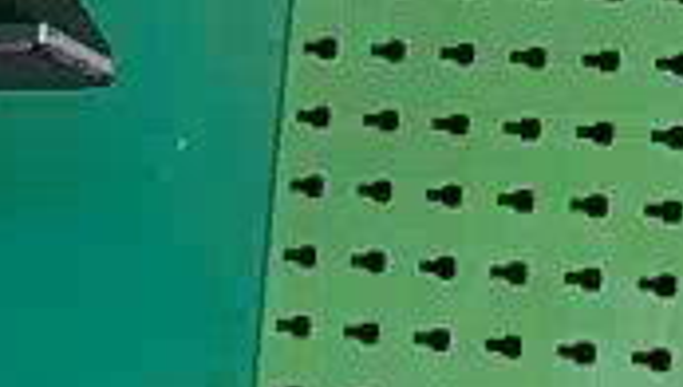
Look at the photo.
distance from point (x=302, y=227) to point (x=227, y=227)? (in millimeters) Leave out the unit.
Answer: 70
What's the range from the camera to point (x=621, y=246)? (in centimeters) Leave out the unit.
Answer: 57.5
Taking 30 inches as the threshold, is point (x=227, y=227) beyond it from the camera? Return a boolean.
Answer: False
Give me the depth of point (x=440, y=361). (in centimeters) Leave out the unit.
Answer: 60.1
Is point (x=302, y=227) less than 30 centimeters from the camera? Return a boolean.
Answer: False
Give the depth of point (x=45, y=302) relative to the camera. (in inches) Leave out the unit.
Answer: 16.7
